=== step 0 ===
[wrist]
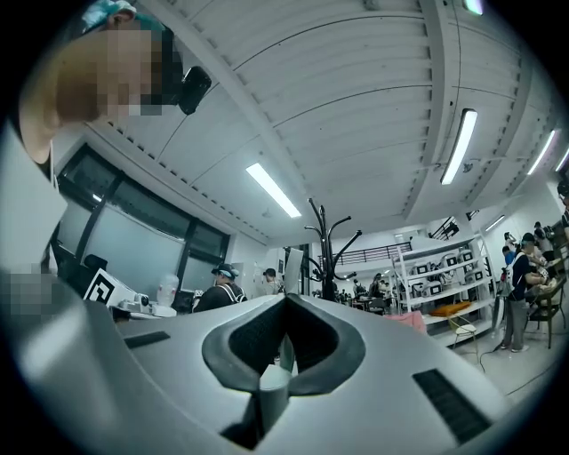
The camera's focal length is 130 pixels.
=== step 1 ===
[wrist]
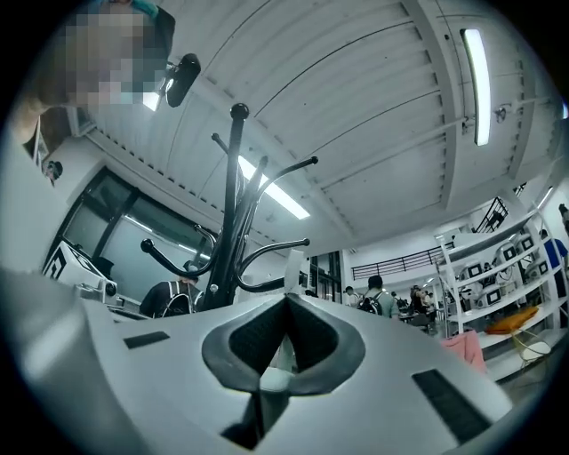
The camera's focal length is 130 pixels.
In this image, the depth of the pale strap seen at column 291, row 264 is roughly 12 cm.
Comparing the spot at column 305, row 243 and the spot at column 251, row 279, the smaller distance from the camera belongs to the spot at column 305, row 243.
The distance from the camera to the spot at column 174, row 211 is 231 cm.
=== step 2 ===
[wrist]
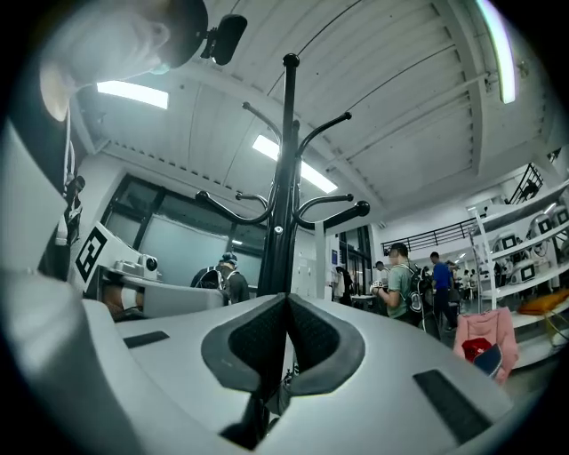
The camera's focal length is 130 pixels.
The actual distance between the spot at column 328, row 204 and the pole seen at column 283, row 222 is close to 268 cm.
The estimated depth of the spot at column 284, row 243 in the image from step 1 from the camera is 33 cm.
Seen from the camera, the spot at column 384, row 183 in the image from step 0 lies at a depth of 189 cm.
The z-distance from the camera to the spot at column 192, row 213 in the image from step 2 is 251 cm.
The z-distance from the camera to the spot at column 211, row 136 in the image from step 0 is 135 cm.
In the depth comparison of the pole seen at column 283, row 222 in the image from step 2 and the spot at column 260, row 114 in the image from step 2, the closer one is the pole seen at column 283, row 222 in the image from step 2.
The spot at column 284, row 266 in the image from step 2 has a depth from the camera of 18 cm.
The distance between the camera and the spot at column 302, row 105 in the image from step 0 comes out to 107 cm.
